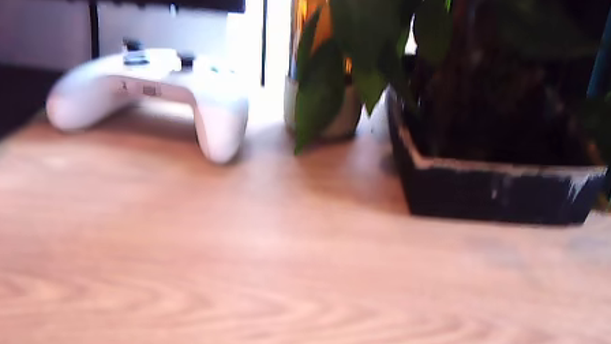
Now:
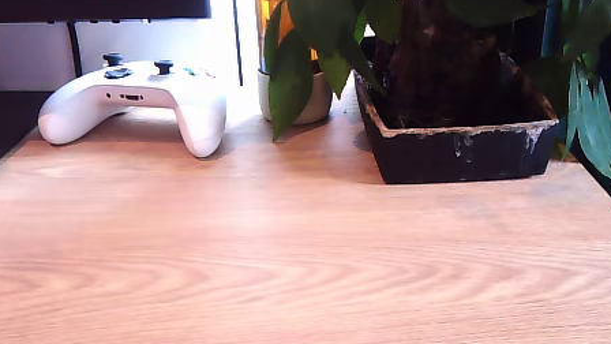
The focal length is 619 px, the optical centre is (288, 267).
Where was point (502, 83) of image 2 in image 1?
[545, 121]
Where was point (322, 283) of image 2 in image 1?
[336, 325]
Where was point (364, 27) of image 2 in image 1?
[406, 44]
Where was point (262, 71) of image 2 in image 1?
[291, 78]
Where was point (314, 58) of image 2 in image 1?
[348, 69]
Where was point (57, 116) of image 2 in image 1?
[67, 101]
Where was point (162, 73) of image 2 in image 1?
[184, 68]
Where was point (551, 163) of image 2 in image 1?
[591, 214]
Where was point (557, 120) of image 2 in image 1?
[604, 170]
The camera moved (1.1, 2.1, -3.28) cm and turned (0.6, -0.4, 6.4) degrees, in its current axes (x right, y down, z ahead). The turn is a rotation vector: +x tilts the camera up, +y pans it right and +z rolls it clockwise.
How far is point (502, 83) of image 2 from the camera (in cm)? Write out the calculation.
Same point in image 1: (545, 121)
Lens distortion: small
Corrected for the turn = (545, 121) rotated by (-0.6, 0.4, -6.4) degrees = (532, 99)
Disparity in x = 532 - 502 = 30 px
Pixels from centre = 532 - 288 = 244 px
Depth = (focal length · move right - pixels from centre · move ahead) / disparity = (619 · 1.1 - 244 · (-3.28)) / 30 = (680.9 - (-800.32)) / 30 = 1481.22 / 30 = 49.4 cm
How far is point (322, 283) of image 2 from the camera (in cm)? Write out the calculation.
Same point in image 1: (336, 325)
Lens distortion: small
Corrected for the turn = (336, 325) rotated by (-0.6, 0.4, -6.4) degrees = (347, 326)
Disparity in y = 326 - 283 = 43 px
Pixels from centre = 326 - 267 = 59 px
Depth = (focal length · move down - pixels from centre · move ahead) / disparity = (619 · 2.1 - 59 · (-3.28)) / 43 = (1299.9 - (-193.52)) / 43 = 1493.42 / 43 = 34.7 cm
